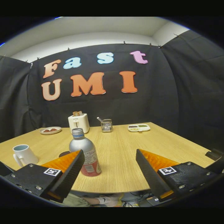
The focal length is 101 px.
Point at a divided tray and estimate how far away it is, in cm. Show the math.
Position in the image: (138, 127)
Edge pixels: (127, 128), (150, 128)
Size in pixels = 150 - 127 = 23 px
True size ≈ 16.6 cm
Distance from the camera = focal length · true size / size in pixels = 101 · 16.6 / 23 = 72.9 cm
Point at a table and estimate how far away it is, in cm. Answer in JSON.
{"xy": [122, 161], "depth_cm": 32.7}
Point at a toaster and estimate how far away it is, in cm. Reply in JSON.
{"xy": [78, 122], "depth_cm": 73.2}
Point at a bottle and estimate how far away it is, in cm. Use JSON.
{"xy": [86, 153], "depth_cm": 21.9}
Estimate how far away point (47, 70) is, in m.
0.940
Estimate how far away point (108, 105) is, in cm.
94.7
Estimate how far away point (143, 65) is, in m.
0.875
